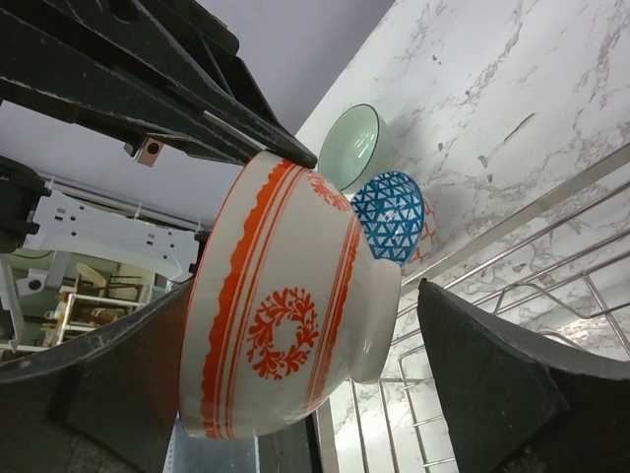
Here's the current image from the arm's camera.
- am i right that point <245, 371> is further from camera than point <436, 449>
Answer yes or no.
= No.
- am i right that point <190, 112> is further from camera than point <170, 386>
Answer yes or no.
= Yes.
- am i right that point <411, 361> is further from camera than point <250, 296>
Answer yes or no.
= Yes.
